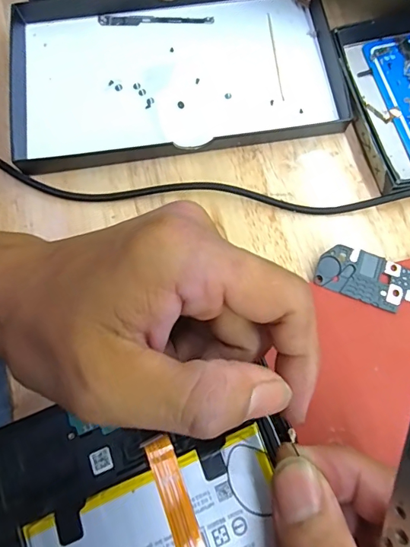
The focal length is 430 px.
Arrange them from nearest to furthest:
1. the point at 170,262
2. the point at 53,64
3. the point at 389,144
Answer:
the point at 170,262 < the point at 389,144 < the point at 53,64

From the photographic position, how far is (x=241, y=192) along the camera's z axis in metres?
0.216

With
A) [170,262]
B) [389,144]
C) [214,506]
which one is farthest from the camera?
[389,144]

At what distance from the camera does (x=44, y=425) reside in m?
0.198

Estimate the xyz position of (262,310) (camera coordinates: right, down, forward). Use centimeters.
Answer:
(1.9, 1.1, 13.9)

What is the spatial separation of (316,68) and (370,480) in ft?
0.677

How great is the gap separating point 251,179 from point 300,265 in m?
0.053

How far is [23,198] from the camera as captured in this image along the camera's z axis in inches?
9.12

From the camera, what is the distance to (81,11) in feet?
0.801

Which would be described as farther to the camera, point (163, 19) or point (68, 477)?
point (163, 19)

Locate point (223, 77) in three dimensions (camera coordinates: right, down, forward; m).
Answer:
(0.011, -0.113, 0.235)

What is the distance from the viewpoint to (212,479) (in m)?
0.188

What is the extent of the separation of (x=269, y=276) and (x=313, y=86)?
0.488 ft

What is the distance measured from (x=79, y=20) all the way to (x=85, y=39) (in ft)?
0.048

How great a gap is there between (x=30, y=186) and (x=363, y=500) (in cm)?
20.3

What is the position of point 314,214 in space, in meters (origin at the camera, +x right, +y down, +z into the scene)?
(0.057, -0.032, 0.218)

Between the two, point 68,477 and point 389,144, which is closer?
point 68,477

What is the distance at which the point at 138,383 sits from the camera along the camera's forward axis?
13.2 centimetres

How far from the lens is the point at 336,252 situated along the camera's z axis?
20.7 cm

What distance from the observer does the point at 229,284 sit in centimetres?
13.3

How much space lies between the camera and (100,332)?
13.6 centimetres

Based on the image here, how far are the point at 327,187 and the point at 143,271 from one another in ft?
0.432

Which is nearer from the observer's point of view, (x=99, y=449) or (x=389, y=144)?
(x=99, y=449)
